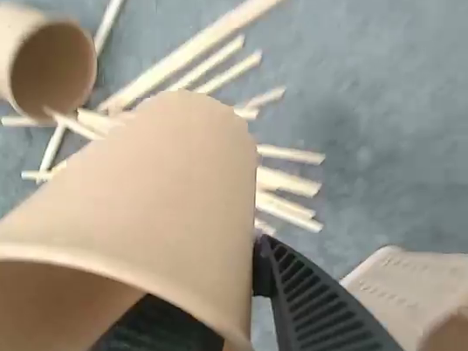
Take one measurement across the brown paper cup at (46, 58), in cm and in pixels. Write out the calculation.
True size ~ 7.9 cm
Edge pixels: (46, 17), (46, 120)
Apparent size = 120 - 17 = 103 px
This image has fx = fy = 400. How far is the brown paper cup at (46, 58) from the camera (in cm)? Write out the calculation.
Depth = focal length * true size / apparent size = 400 * 7.9 / 103 = 30.7 cm
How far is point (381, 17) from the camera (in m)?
0.363
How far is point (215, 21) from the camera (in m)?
0.353
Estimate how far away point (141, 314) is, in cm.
9.3
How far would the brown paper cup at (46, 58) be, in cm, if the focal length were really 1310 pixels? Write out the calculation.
Depth = focal length * true size / apparent size = 1310 * 7.9 / 103 = 100.5 cm
